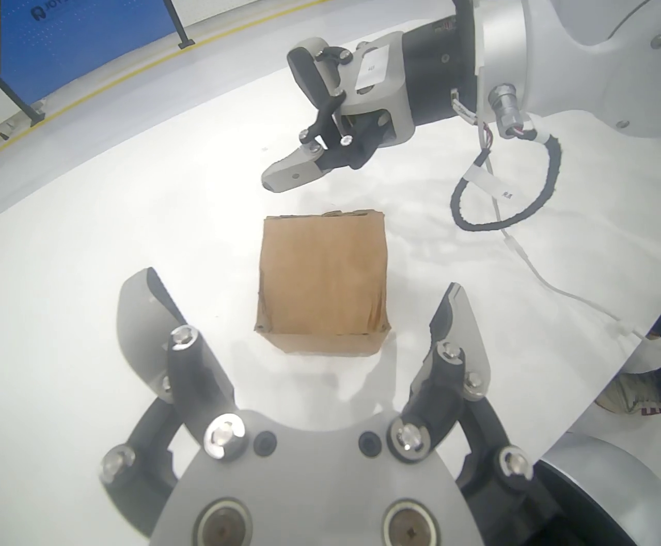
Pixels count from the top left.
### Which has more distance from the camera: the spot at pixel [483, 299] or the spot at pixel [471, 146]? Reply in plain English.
The spot at pixel [471, 146], I'd say.

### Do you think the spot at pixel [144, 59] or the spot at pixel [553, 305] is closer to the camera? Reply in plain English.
That would be the spot at pixel [553, 305].

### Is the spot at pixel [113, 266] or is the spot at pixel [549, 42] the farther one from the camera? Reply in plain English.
The spot at pixel [113, 266] is further.

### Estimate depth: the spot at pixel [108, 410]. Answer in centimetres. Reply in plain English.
It's 20.2 centimeters away.

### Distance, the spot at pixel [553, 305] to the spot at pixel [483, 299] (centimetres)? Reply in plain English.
Just about 6.0 centimeters.

